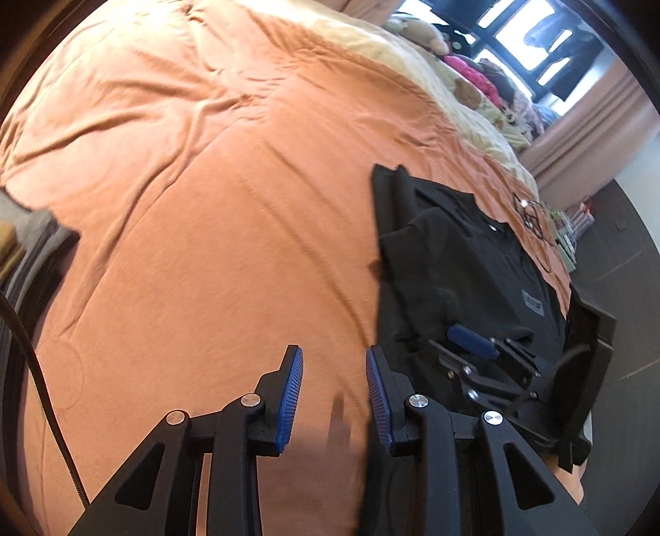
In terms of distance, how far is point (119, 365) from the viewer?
117mm

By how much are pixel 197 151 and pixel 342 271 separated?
0.662 feet

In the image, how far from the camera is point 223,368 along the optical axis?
150mm

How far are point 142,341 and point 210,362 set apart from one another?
5.1cm

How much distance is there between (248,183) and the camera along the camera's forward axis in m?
0.226

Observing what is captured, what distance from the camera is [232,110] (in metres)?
0.272

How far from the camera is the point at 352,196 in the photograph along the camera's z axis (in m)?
0.285

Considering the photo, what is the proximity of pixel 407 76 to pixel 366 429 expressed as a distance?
775 millimetres

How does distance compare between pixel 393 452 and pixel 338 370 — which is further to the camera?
pixel 338 370

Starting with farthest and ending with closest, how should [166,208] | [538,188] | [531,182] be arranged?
1. [538,188]
2. [531,182]
3. [166,208]

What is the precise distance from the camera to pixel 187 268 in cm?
16.7

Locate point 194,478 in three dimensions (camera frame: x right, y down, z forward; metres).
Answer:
(-0.041, 0.058, 0.051)

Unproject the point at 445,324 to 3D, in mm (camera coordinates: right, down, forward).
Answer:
(108, 37, 221)

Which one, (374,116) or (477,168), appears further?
(477,168)

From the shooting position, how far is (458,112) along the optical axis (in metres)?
0.651

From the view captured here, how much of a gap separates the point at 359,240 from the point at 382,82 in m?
0.531

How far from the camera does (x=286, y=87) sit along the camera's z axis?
0.362m

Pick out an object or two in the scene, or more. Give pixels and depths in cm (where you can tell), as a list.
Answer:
- black T-shirt (462, 280)
- black cable (532, 214)
- orange bedspread (215, 214): 19.7 cm
